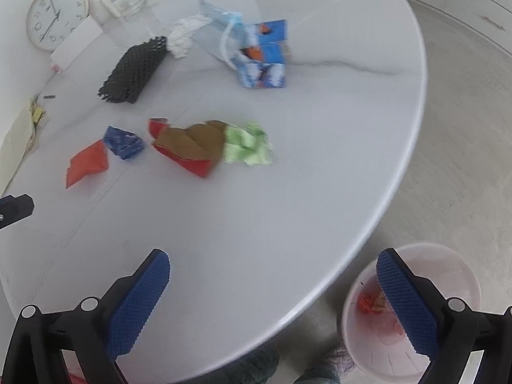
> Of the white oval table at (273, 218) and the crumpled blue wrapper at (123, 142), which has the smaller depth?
The white oval table, it seems.
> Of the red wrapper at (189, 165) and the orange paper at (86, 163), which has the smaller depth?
The red wrapper, it seems.
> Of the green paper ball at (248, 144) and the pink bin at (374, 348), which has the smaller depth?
The green paper ball, it seems.
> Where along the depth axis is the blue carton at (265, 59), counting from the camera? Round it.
Roughly 24 cm from the viewpoint.
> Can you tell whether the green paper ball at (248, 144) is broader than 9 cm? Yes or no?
no
